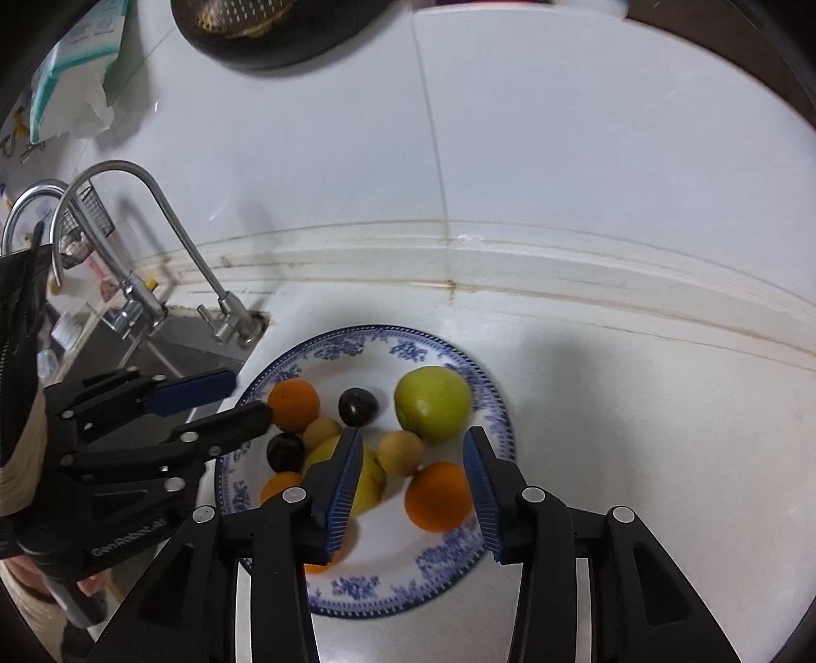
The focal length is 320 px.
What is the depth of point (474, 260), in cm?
26.4
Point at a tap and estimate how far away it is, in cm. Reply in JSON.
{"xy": [236, 321], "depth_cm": 29.9}
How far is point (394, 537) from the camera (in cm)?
16.2
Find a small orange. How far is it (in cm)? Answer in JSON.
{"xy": [293, 399], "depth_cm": 20.4}
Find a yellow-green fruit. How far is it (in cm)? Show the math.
Pixel: (432, 397)
Edge pixels: (432, 366), (432, 443)
Size in the image = 443 - 366 = 77 px
Real size ~ 4.5 cm
Depth = focal length * real size / size in the image = 320 * 4.5 / 77 = 18.7 cm
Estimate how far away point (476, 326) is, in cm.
25.9
